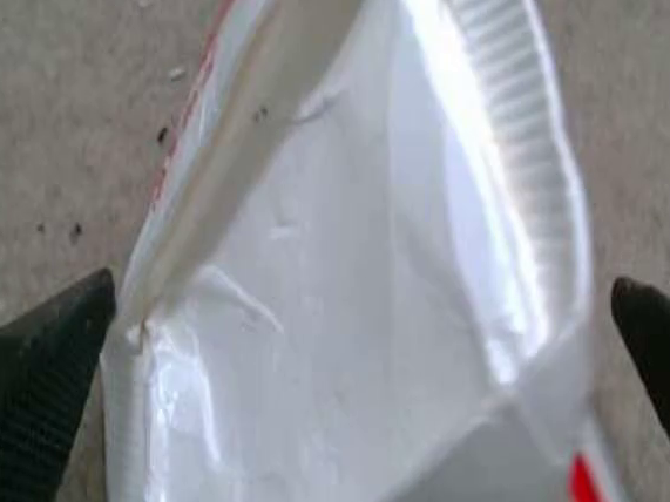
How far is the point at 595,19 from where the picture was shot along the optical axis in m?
0.190

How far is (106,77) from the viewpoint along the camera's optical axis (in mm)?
137

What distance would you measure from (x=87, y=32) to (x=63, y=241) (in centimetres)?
4.3

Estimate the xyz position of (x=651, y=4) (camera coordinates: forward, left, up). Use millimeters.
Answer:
(201, -109, 64)

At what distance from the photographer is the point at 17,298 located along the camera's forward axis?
117 mm

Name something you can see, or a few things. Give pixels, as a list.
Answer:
- flattened red-and-white paper cup (349, 316)

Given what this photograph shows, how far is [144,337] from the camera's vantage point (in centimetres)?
11.9

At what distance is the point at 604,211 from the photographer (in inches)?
6.15

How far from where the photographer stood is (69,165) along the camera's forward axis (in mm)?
127

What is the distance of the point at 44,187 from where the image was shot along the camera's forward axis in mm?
124

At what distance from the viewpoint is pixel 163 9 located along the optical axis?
14.9 cm

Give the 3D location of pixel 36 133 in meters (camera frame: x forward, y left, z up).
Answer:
(0.127, 0.068, 0.020)

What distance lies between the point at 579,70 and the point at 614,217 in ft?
0.132
